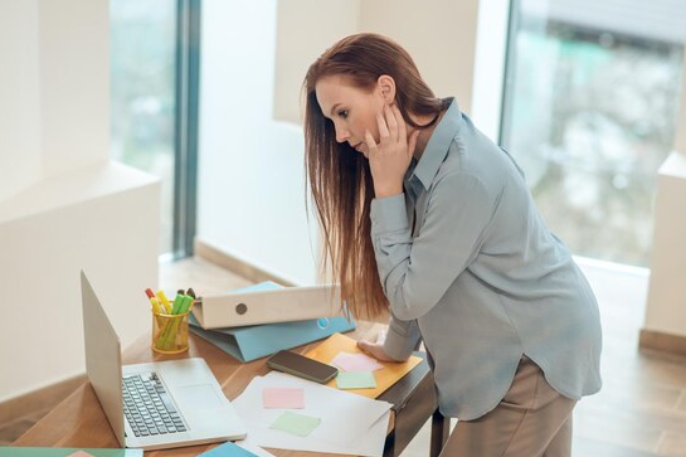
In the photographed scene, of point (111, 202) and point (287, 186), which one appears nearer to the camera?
point (111, 202)

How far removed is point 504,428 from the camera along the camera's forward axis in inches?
82.0

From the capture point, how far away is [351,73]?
2.03 metres

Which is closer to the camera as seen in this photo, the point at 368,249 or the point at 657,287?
the point at 368,249

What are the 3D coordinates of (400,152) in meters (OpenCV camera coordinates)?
(0.11, -0.15, 2.06)

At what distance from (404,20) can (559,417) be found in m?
2.97

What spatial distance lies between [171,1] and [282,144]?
925 mm

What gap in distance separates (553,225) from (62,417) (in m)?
3.73

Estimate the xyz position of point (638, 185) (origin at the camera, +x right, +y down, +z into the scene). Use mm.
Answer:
(1452, -210, 5267)

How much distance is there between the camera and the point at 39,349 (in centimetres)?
371

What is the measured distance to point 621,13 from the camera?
5024 mm

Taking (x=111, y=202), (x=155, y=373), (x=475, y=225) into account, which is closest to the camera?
(x=475, y=225)

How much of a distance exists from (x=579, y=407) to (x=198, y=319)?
198 cm

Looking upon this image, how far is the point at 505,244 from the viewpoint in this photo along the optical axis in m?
2.01

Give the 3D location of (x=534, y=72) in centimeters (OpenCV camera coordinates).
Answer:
(94, -77, 526)

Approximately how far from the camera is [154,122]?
17.1 feet

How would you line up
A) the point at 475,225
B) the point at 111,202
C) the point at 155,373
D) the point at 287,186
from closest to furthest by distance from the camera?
the point at 475,225 < the point at 155,373 < the point at 111,202 < the point at 287,186

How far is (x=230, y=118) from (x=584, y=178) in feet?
5.86

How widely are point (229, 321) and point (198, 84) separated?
9.70ft

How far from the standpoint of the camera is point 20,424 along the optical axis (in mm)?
3660

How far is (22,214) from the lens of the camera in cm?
354

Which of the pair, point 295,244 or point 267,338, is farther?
point 295,244

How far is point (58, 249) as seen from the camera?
3687 millimetres
